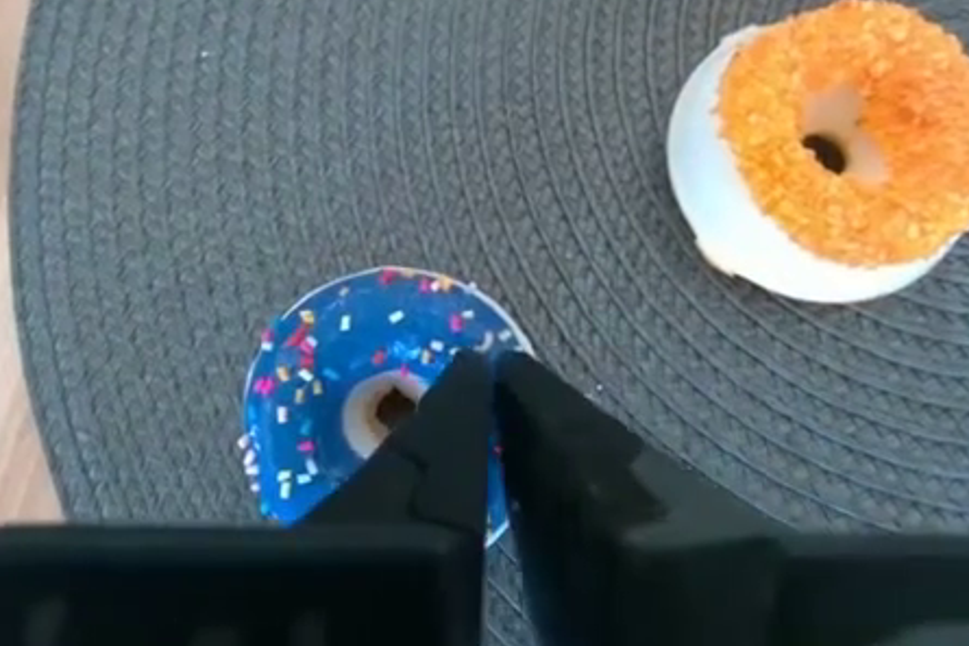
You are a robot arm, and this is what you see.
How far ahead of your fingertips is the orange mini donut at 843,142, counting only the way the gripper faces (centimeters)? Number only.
1.2
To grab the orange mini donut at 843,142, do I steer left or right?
right
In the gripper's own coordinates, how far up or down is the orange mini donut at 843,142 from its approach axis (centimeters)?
up 3.8
